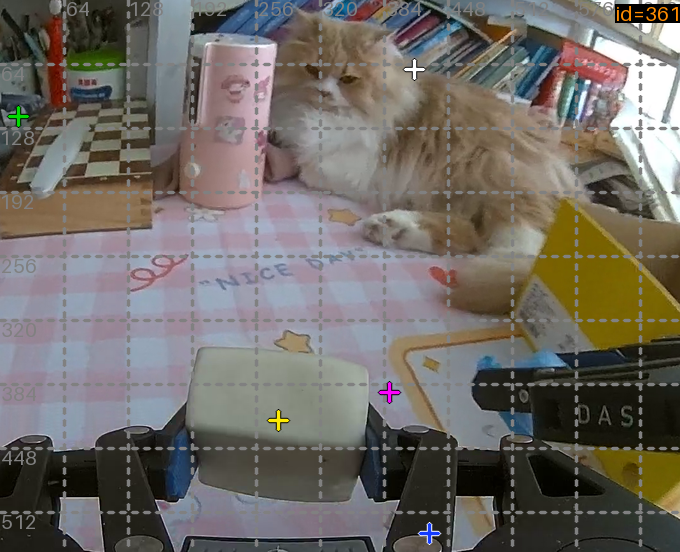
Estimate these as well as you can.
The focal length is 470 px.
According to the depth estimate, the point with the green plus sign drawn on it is 53.3 cm from the camera.
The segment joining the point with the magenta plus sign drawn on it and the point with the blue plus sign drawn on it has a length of 23.8 cm.
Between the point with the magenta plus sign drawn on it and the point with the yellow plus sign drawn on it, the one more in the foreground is the point with the yellow plus sign drawn on it.
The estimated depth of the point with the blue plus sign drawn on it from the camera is 6.4 cm.
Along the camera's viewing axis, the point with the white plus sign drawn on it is 53.5 cm out.
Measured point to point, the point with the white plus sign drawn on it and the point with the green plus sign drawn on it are 54.1 cm apart.
